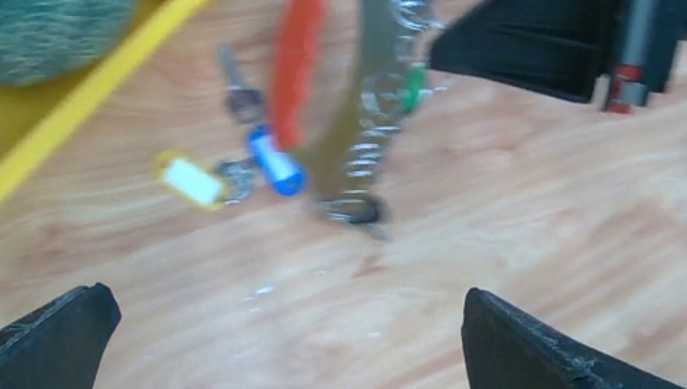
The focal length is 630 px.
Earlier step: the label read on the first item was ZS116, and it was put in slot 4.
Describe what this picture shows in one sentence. A blurry view past two dark gripper jaws shows keys with colored tags, a red strip-like item and a chain-like metal item on a light wooden surface, with a yellow-edged object at the upper left and a black object at the upper right.
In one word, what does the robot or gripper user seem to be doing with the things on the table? Sorting
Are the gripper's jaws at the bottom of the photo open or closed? Open
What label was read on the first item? ZS116
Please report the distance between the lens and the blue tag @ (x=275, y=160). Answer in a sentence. Its depth is about 39.1 centimeters.
